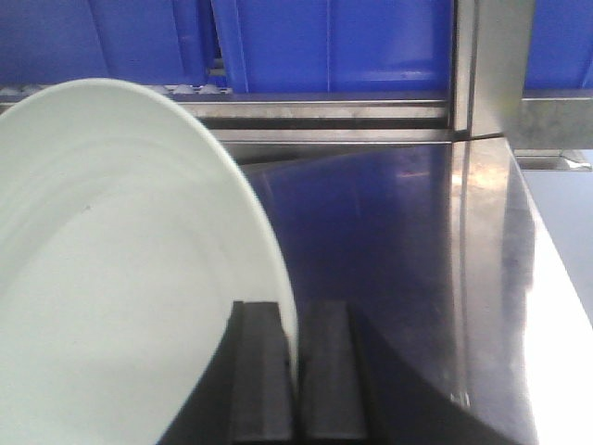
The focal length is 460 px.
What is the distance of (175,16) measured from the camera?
1.952 ft

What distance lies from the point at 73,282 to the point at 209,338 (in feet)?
0.203

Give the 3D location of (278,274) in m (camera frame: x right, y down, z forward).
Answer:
(-0.004, 0.017, 0.113)

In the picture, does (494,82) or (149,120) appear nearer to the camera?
(149,120)

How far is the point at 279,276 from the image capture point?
0.113 metres

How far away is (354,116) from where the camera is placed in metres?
0.560

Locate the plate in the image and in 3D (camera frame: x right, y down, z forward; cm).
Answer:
(112,279), at (-6.4, 2.6, 16.5)

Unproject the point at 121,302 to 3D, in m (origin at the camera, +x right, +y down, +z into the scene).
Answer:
(-0.061, 0.034, 0.164)

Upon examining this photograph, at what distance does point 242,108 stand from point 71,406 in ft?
1.468

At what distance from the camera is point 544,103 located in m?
0.526

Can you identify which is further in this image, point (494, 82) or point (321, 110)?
point (321, 110)

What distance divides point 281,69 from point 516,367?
1.362 ft

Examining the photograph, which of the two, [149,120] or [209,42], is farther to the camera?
[209,42]

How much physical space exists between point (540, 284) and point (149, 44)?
0.538m

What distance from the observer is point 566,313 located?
12.72 inches

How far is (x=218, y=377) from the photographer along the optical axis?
8.2cm

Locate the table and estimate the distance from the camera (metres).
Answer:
[398, 241], 0.406 metres

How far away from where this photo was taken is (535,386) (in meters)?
0.288

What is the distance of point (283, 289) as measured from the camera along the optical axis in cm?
10.8
